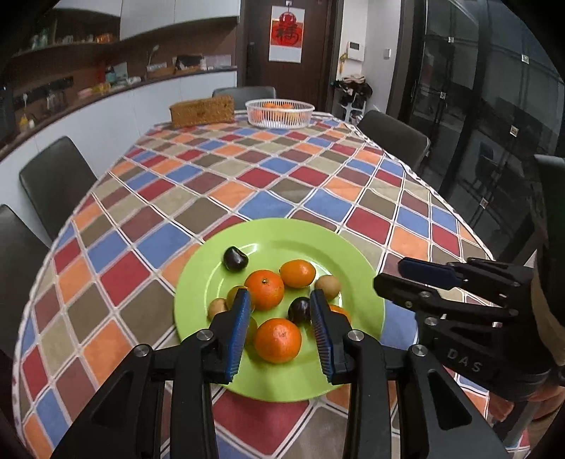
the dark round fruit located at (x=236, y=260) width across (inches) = 1
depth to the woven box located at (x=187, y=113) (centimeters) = 67
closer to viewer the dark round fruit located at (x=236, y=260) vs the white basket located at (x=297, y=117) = dark round fruit
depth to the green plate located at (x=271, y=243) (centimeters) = 27
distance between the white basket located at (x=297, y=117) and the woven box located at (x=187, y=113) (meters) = 0.41
